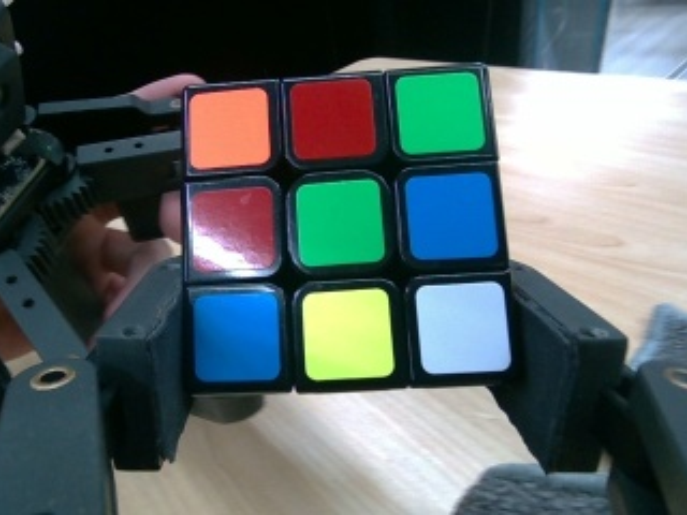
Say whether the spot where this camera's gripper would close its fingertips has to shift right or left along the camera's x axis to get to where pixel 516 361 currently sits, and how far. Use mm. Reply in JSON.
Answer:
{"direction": "right", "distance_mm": 32}

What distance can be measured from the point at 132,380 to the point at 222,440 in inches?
6.22

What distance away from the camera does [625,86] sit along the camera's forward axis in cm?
43.9

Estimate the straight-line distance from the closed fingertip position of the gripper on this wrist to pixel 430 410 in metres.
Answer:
0.119

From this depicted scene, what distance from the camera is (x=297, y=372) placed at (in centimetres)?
8.2

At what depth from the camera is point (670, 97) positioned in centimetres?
40.7

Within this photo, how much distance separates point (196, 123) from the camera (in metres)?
0.087

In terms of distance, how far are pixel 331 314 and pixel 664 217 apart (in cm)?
28.0

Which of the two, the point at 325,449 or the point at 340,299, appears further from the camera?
the point at 325,449

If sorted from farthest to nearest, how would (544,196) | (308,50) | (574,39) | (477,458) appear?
(574,39) → (308,50) → (544,196) → (477,458)

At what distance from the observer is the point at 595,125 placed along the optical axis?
392 millimetres

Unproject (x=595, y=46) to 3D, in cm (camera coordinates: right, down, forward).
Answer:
(90.3, -76.3, 176.3)

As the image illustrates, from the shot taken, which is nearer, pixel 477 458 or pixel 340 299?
pixel 340 299

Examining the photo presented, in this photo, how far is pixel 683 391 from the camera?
6.8 centimetres

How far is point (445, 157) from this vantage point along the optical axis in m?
0.088

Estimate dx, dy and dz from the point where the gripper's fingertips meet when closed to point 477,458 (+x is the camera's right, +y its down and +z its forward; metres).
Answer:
(0.054, 0.073, 0.076)

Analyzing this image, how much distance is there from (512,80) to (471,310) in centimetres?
47.6

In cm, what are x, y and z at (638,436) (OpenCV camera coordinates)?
(4.1, 2.5, 6.9)

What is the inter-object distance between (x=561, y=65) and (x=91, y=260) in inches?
76.17

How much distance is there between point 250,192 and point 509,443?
0.160m

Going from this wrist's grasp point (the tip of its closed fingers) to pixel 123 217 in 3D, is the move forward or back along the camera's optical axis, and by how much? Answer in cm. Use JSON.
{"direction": "forward", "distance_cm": 6.3}

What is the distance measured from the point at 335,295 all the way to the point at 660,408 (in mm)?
49

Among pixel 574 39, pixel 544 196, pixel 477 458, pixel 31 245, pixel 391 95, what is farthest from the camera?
pixel 574 39

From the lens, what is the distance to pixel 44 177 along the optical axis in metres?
0.147

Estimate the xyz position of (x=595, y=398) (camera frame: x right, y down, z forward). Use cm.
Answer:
(3.9, 2.2, 7.6)

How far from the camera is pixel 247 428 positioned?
0.213 m

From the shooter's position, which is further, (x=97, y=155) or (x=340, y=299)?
(x=97, y=155)
